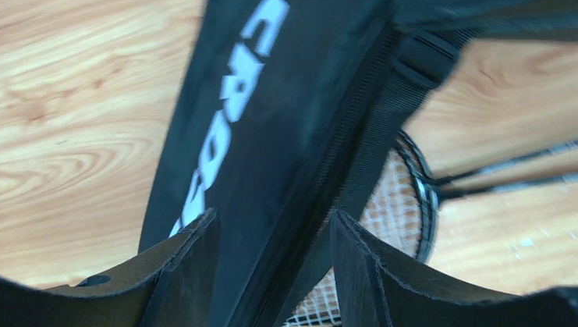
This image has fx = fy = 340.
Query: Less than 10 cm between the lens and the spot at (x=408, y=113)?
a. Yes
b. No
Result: b. No
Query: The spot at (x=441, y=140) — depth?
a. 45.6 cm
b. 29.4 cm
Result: b. 29.4 cm
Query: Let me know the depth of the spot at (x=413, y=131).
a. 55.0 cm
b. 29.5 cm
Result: b. 29.5 cm
